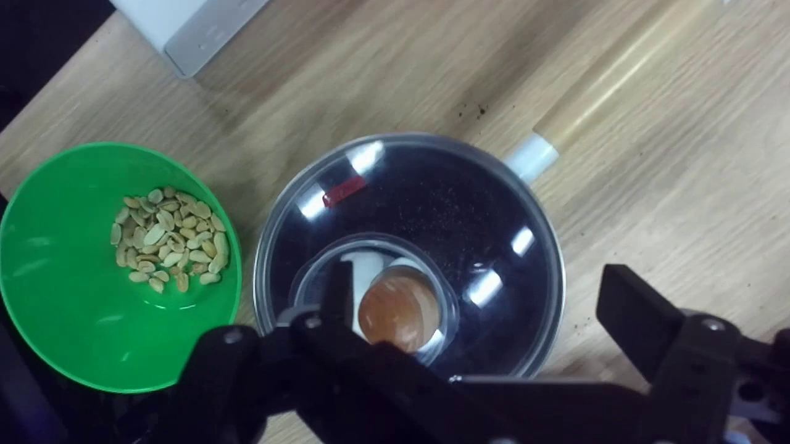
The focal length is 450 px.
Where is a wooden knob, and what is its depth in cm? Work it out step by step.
Location: (396, 312)
Edges: (362, 298), (438, 317)
Apparent size = √((438 - 362)² + (317 - 298)²) = 78 px
True size ≈ 3.2 cm
Depth = focal length × true size / apparent size = 450 × 3.2 / 78 = 18.5 cm
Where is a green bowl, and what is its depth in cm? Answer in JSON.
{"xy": [71, 283], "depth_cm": 30.8}
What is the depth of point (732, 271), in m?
0.307
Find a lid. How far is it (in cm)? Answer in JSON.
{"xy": [432, 227], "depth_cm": 23.8}
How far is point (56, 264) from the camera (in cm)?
30.2
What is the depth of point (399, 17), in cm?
30.7
